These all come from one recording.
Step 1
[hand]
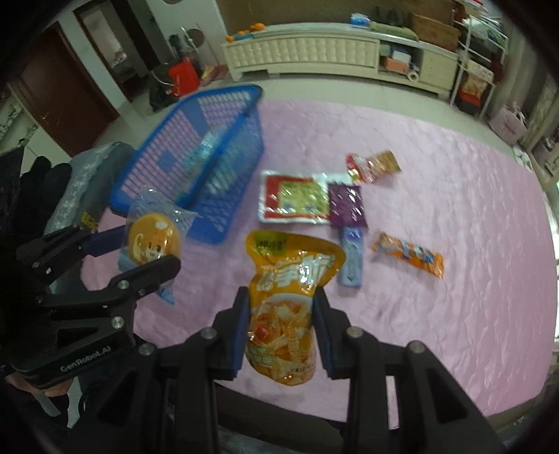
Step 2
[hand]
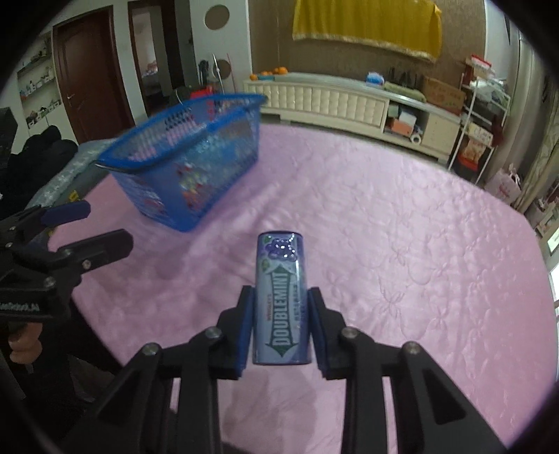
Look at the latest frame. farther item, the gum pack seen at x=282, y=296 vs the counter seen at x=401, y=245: The counter
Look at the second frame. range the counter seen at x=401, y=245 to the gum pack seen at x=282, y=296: 0.24 m
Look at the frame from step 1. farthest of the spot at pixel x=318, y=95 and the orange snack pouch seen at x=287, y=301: The spot at pixel x=318, y=95
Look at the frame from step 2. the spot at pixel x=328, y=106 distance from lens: 1.32 m
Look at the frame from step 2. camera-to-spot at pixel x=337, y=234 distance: 0.28 m
